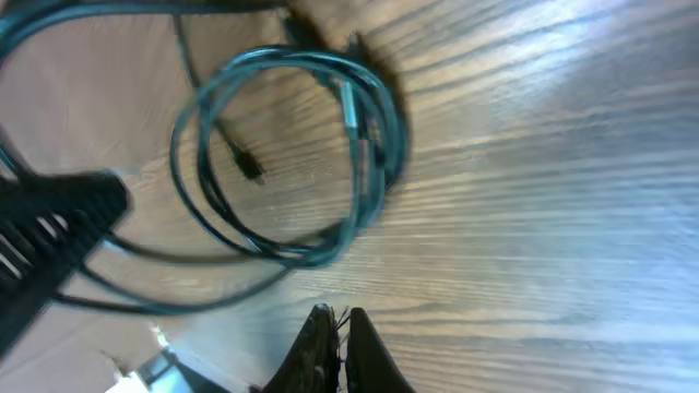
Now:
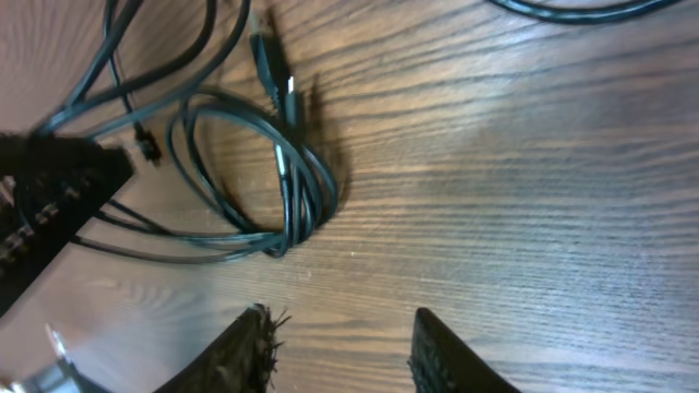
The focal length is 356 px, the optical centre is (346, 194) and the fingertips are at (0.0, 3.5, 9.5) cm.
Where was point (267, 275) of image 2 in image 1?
[335, 265]
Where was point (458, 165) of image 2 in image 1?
[531, 130]
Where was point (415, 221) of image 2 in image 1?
[487, 196]
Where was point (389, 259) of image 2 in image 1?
[461, 239]
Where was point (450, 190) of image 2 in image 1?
[525, 159]
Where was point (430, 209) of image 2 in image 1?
[504, 181]
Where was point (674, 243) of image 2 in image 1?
out of view
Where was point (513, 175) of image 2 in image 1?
[601, 132]
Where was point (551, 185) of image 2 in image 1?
[649, 138]
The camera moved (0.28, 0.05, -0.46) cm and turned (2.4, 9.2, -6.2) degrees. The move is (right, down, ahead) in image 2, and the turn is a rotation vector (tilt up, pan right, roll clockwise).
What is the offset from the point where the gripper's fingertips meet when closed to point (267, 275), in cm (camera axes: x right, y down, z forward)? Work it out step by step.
Same point in image 1: (335, 265)
Lens distortion: small
Without the rotation = (335, 265) rotated by (-2.4, -9.2, 6.2) degrees = (268, 277)
Parallax in y = 277 - 275 = 2 px, too small to triangulate
Estimated depth ~ 25.8 cm
Right of the camera = (x - centre x) * depth / focal length = (267 - 346) * 25.8 / 356 = -5.7 cm
Down from the camera = (y - centre y) * depth / focal length = (275 - 194) * 25.8 / 356 = 5.9 cm
From the fingertips = (right, down, depth) - fingertips = (-5.7, 5.9, 25.8) - (0.0, 3.5, 9.5) = (-5.7, 2.4, 16.3) cm
Between the fingers? no
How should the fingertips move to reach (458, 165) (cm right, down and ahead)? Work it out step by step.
Same point in image 1: (531, 130)
Lens distortion: small
Without the rotation = (531, 130) rotated by (-2.4, -9.2, 6.2) degrees = (467, 165)
Parallax in x = 467 - 458 = 9 px, too small to triangulate
Estimated depth ~ 15.3 cm
Right of the camera = (x - centre x) * depth / focal length = (458 - 346) * 15.3 / 356 = 4.8 cm
Down from the camera = (y - centre y) * depth / focal length = (165 - 194) * 15.3 / 356 = -1.2 cm
From the fingertips = (right, down, depth) - fingertips = (4.8, -1.2, 15.3) - (0.0, 3.5, 9.5) = (4.8, -4.7, 5.8) cm
Between the fingers? no
